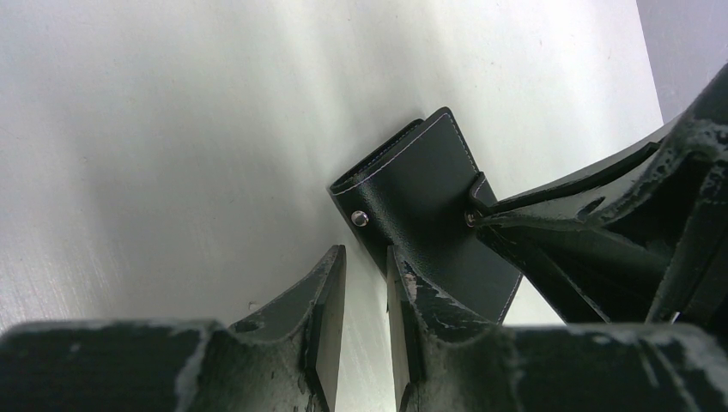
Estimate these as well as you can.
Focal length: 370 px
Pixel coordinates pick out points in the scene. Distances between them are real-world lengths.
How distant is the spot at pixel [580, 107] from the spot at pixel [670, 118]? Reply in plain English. About 27.5 centimeters, straight-line.
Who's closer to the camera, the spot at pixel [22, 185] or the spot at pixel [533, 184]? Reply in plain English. Should be the spot at pixel [22, 185].
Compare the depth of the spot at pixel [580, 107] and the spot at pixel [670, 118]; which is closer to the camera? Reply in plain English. The spot at pixel [580, 107] is nearer.
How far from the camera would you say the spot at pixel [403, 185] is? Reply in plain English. It's 15.8 centimeters away.
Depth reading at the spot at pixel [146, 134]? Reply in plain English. Estimated at 11.6 centimeters.
